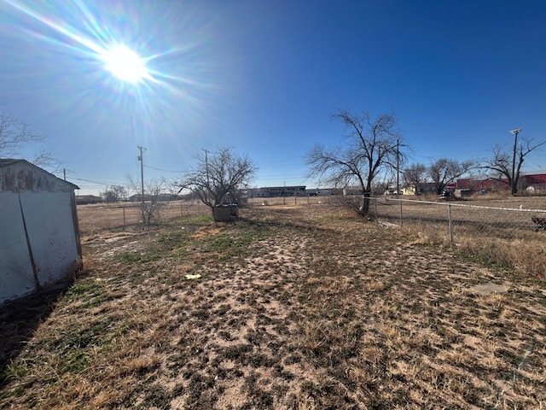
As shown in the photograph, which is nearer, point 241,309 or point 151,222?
point 241,309

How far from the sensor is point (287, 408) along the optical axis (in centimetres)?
172

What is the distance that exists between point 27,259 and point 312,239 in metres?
7.36

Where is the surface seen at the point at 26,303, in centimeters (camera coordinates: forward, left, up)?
(379, 428, -171)

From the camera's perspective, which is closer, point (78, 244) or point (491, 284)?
point (491, 284)

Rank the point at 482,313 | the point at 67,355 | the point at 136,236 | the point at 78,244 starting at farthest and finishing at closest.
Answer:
the point at 136,236 > the point at 78,244 > the point at 482,313 > the point at 67,355

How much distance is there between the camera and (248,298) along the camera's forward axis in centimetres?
367

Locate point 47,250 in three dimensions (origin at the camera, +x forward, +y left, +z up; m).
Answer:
(4.69, 4.84, -0.98)

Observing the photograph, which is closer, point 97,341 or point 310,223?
point 97,341

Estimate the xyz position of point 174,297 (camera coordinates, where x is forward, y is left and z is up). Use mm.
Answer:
(3770, 1701, -1598)

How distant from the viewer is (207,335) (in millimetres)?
2713

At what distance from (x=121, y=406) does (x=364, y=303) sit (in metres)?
3.05

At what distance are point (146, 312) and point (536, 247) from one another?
24.9ft

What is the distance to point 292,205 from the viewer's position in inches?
1101

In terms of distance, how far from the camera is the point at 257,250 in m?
6.82

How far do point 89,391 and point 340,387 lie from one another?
219 centimetres

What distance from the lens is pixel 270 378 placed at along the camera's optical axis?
202 cm

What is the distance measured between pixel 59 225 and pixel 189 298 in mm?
3896

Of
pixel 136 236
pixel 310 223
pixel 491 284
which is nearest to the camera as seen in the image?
pixel 491 284

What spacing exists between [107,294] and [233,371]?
3.25m

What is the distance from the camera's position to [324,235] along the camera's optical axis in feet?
28.7

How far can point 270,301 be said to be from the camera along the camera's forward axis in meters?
3.53

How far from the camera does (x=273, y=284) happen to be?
4.19 m
